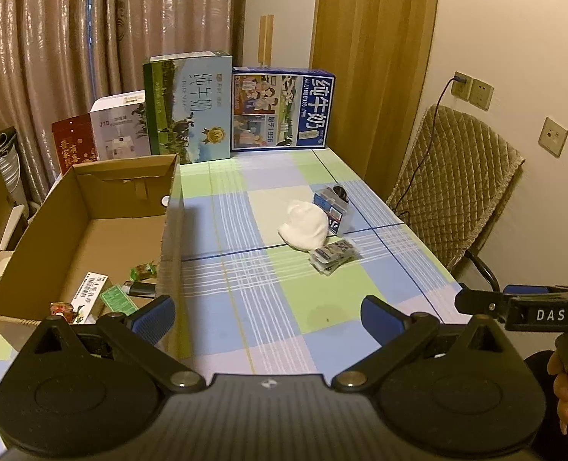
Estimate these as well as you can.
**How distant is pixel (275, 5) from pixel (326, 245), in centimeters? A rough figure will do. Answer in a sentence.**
Measured in 3D, the distance from pixel (326, 245) to pixel (275, 5) is 93cm.

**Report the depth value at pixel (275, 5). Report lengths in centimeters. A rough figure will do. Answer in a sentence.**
Pixel (275, 5) has a depth from the camera of 82cm.

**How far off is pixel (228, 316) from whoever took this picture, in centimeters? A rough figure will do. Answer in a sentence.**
The estimated depth of pixel (228, 316) from the camera is 37cm.

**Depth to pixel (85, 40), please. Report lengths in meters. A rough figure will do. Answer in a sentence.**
Looking through the camera, pixel (85, 40) is about 0.90m away.

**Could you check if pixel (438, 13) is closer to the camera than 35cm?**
No

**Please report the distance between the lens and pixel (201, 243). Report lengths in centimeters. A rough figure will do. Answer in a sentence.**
The estimated depth of pixel (201, 243) from the camera is 47cm.

